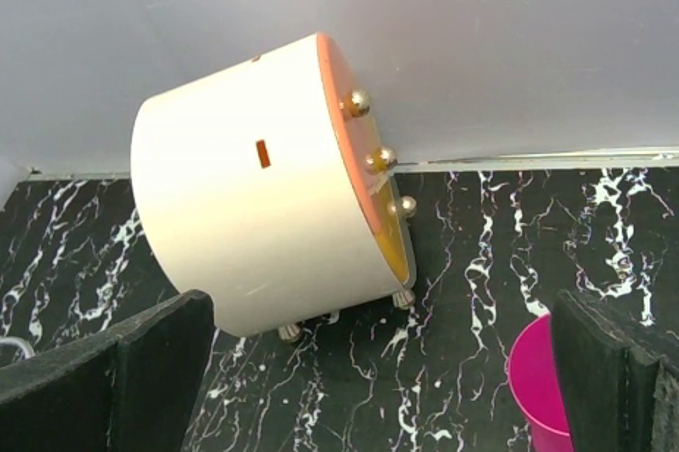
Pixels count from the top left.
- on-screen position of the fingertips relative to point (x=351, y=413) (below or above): above
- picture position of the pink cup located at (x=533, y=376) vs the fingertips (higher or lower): lower
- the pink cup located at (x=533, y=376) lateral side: right
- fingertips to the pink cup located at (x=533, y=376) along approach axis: 9.6 cm
